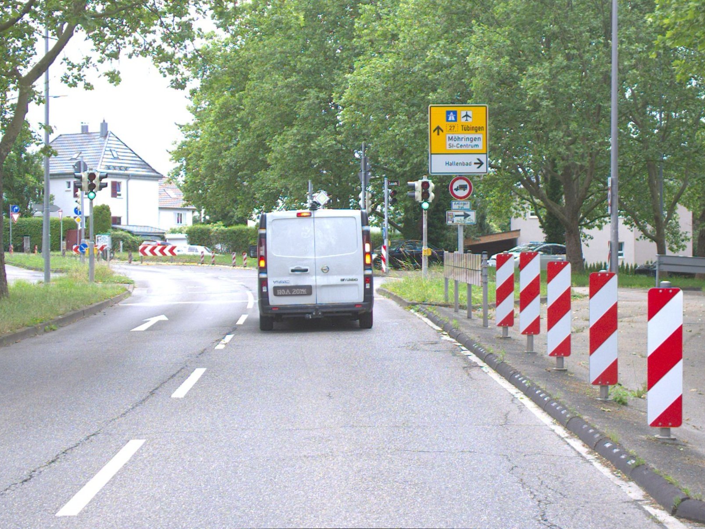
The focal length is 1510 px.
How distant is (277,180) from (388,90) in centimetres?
2199

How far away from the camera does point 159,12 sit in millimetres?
37166

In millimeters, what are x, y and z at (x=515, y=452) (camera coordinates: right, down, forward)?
(1169, 1336, 10850)

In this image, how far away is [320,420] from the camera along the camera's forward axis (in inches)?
504

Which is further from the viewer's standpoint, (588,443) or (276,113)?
(276,113)

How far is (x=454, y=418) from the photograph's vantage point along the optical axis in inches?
503

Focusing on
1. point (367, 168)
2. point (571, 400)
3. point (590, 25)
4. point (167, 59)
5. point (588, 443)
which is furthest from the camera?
point (367, 168)

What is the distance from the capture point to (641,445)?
10.8m

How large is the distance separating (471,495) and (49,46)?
26667 millimetres

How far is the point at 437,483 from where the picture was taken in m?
9.38

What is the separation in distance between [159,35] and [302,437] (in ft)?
88.0

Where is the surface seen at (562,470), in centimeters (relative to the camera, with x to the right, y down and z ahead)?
(141, 137, 1012)

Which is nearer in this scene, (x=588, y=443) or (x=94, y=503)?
(x=94, y=503)

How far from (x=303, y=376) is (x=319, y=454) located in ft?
20.1

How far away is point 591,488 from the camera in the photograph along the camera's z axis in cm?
940

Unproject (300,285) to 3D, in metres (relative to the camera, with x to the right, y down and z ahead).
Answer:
(-0.81, 0.33, 23.34)

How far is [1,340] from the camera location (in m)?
21.3

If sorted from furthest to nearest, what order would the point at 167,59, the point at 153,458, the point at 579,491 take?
the point at 167,59 > the point at 153,458 > the point at 579,491

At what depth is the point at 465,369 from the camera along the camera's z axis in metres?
17.4

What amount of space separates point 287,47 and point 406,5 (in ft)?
24.5

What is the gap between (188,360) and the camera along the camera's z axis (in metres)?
19.1

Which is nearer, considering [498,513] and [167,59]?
[498,513]

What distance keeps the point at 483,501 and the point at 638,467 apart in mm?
1498
